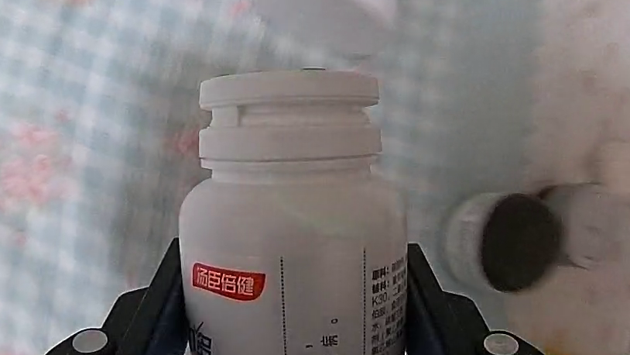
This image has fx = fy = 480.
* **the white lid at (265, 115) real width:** 0.7 in.
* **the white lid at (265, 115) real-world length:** 1.2 in.
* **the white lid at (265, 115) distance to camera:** 3.6 in.
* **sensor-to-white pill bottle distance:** 3.2 in.
